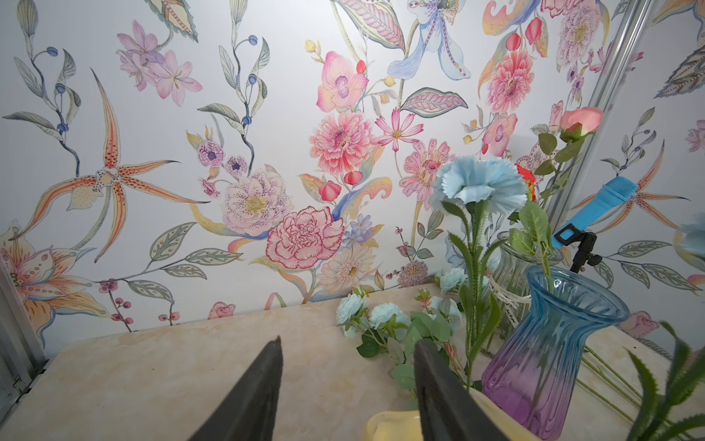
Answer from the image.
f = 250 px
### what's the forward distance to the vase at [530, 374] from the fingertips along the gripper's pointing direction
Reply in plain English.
Counting only the direction the gripper points, the vase at [530, 374] is ahead of the jaw tips by 145mm.

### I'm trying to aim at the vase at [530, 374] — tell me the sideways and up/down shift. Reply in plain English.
Pointing the fingers straight at the vase at [530, 374] calls for a shift of 246mm right and 244mm down.

